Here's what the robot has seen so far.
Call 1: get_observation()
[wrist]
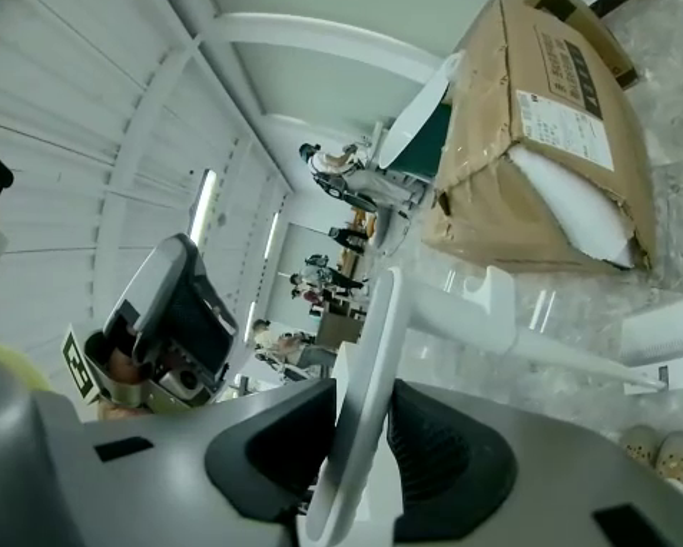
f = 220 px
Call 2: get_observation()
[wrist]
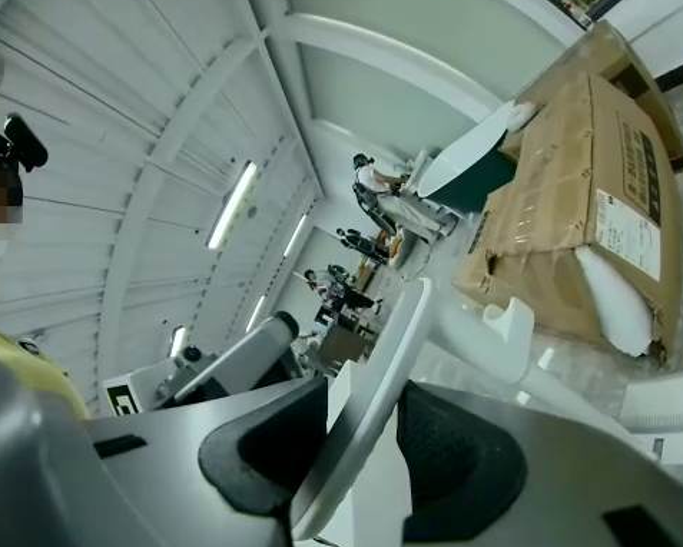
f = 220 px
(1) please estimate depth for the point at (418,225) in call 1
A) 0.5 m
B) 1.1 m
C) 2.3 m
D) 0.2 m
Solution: C
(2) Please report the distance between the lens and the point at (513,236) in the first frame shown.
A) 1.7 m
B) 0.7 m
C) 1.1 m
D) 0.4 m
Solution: D
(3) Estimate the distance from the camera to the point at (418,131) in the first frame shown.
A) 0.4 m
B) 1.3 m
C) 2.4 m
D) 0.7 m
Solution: B
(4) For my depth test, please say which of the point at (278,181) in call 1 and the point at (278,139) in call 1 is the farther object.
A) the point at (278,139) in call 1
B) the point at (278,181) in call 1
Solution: B
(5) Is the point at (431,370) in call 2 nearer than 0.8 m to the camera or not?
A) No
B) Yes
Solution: A
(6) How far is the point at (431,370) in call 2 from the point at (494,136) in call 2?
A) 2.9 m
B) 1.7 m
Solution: B
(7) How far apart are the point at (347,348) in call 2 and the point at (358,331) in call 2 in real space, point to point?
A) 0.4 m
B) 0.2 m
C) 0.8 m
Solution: A
